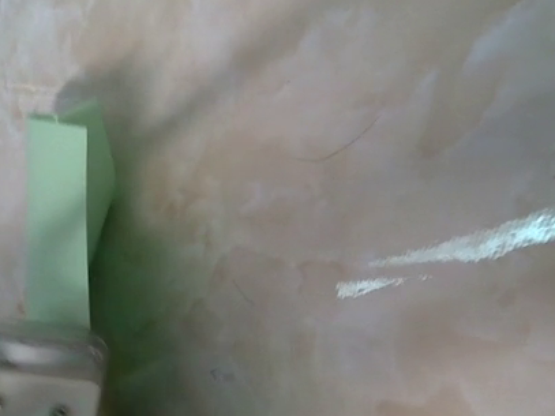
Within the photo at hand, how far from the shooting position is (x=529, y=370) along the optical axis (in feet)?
0.410

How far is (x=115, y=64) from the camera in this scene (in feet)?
0.743

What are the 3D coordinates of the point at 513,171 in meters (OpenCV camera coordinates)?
(0.056, -0.009, 0.125)

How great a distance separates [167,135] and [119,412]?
0.137m

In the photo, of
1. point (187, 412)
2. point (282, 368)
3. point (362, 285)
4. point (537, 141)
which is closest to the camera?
point (537, 141)

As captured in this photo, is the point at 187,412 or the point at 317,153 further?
the point at 187,412

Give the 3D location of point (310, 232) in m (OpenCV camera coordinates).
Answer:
(0.010, 0.008, 0.167)

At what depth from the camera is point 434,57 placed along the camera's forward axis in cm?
13.6

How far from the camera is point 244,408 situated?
0.193 m

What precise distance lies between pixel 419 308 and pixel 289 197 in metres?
0.054

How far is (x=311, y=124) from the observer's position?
163 mm

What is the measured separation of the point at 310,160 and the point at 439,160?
4.2cm

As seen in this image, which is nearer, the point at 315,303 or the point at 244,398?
the point at 315,303

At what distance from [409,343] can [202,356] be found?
9.2 centimetres

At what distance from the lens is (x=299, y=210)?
169 millimetres

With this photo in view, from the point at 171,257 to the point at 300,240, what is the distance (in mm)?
67

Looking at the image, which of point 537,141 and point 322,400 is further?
point 322,400

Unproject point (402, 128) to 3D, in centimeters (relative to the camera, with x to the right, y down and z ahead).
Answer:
(3.3, -2.1, 14.3)

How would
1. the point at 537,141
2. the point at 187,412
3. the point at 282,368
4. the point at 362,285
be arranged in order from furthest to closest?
1. the point at 187,412
2. the point at 282,368
3. the point at 362,285
4. the point at 537,141

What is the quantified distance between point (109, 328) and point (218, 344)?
0.247 feet

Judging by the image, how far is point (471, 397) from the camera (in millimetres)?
135

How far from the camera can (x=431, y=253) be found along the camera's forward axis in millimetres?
140

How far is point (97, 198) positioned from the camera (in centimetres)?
21.4
